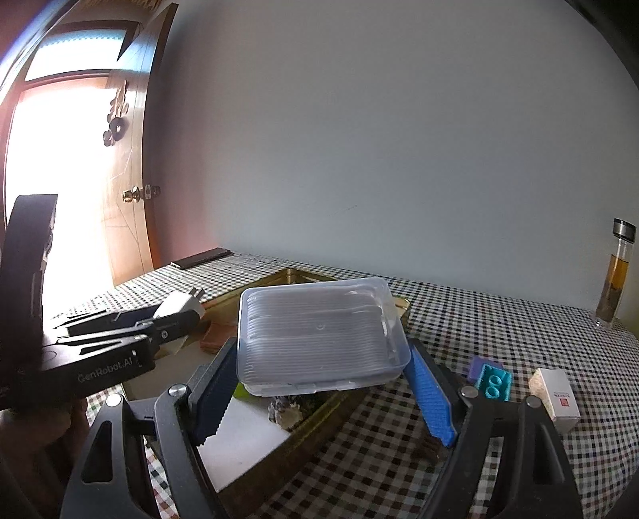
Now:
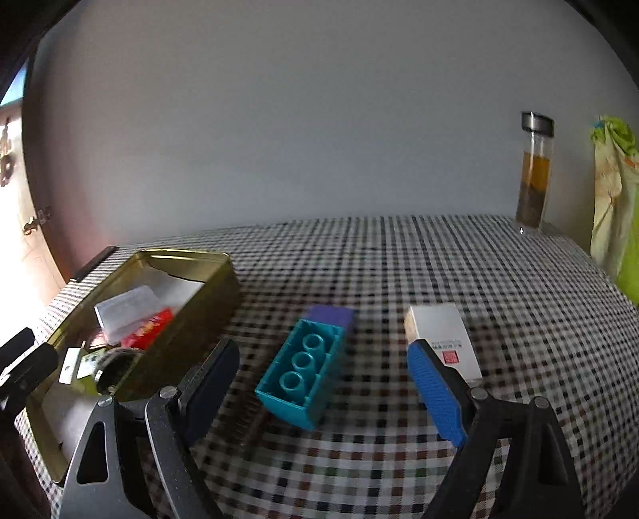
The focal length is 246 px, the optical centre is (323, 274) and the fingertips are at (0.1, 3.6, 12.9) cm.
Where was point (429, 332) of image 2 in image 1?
[551, 385]
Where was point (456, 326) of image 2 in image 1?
[566, 384]
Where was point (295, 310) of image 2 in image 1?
[451, 359]
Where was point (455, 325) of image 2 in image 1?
[565, 383]
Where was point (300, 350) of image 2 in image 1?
[489, 385]
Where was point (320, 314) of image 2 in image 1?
[489, 363]
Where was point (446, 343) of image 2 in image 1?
[561, 394]
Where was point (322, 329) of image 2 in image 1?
[499, 373]
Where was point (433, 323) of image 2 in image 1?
[553, 380]
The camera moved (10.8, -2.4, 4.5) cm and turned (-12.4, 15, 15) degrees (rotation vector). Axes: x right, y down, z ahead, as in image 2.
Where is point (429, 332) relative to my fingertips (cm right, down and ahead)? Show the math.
Match in image 1: (551, 385)
Lens distortion: too large to triangulate
Estimated depth ≈ 14.8 cm
Right of the camera ≈ 7.0 cm
Down from the camera ≈ 3.8 cm
From the fingertips = (right, down, depth) − fingertips = (7.0, 3.8, 14.8) − (0.1, 3.6, 12.9) = (6.9, 0.2, 1.9) cm
Would closing now pinch that exact spot? no
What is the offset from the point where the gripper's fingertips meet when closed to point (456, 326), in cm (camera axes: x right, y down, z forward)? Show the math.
Match in image 1: (566, 384)
Lens distortion: too large to triangulate
Estimated depth ≈ 14.7 cm
Right of the camera ≈ 9.1 cm
Down from the camera ≈ 3.6 cm
From the fingertips = (right, down, depth) − fingertips = (9.1, 3.6, 14.7) − (0.1, 3.6, 12.9) = (9.0, 0.0, 1.8) cm
Would closing now pinch that exact spot? no
